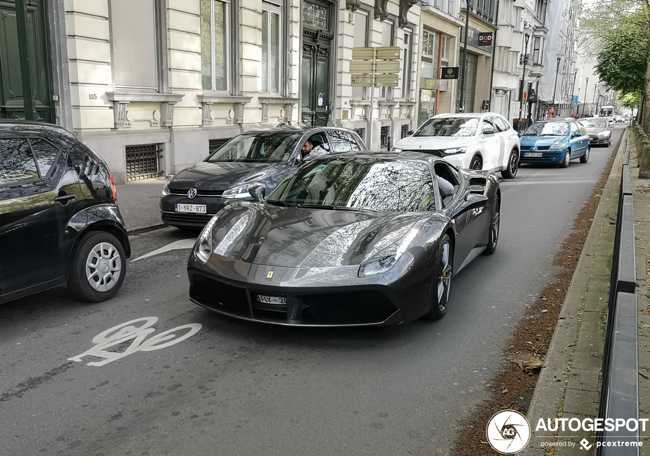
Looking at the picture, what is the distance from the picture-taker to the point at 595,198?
531 inches

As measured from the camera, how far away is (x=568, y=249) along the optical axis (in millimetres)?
8266

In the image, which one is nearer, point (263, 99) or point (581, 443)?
point (581, 443)

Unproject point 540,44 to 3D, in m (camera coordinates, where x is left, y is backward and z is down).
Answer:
(-25.30, -71.44, -21.52)

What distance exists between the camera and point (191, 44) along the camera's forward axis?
15359mm

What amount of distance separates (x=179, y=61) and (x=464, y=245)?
11.1m

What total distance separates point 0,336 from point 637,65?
61.8 m

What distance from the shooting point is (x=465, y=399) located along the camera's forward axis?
12.8 feet

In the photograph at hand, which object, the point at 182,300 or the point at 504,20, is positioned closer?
the point at 182,300

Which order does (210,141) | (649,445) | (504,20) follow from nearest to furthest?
(649,445) < (210,141) < (504,20)

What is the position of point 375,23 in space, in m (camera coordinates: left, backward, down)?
(-2.16, -25.86, -8.71)

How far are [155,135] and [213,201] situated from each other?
21.6 feet

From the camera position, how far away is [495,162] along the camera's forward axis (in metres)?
16.0

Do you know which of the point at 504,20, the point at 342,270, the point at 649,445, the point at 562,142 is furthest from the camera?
the point at 504,20

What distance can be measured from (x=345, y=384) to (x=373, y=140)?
23.0 metres

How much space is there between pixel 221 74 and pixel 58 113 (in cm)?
583

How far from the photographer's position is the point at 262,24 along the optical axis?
18.8 metres

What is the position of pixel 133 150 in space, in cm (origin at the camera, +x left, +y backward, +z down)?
(442, -1406, -180)

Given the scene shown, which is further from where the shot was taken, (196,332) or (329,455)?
(196,332)

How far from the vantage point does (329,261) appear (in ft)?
15.0

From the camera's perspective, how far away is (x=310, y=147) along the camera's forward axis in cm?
1011

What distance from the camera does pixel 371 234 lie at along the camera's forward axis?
489cm

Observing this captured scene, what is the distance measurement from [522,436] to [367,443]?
0.85m
